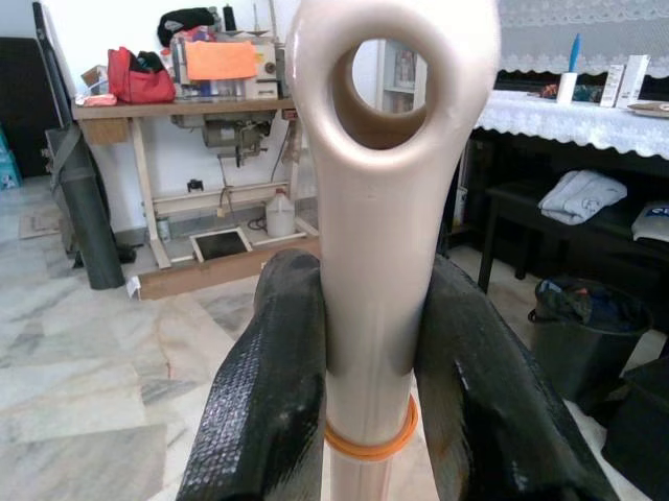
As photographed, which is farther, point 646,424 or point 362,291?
point 646,424

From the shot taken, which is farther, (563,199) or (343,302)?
(563,199)

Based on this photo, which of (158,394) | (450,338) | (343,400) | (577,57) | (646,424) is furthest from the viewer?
(577,57)

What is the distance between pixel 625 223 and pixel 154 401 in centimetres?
134.5

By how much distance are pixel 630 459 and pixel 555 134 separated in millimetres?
892

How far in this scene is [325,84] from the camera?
0.202ft

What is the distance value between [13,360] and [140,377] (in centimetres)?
40.8

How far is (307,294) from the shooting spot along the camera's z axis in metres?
0.080

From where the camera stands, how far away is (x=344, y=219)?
2.69 inches

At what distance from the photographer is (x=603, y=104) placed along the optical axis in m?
1.262

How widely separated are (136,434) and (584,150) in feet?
4.745

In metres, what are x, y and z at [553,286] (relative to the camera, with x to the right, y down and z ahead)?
(0.599, 0.096, 1.181)

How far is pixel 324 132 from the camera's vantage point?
0.063m

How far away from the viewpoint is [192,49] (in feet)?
4.908

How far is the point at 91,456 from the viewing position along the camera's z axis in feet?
3.220

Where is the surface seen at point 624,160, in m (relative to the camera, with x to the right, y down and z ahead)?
(0.785, -0.253, 1.158)

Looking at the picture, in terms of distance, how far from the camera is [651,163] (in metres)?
1.105

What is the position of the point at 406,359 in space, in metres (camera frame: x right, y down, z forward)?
(0.014, 0.022, 0.086)

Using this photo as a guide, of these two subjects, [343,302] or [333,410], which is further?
[333,410]

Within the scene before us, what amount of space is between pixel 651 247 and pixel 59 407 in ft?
5.107

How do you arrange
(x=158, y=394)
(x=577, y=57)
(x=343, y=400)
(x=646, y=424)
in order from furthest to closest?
(x=577, y=57)
(x=158, y=394)
(x=646, y=424)
(x=343, y=400)

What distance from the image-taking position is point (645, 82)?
1.317 metres
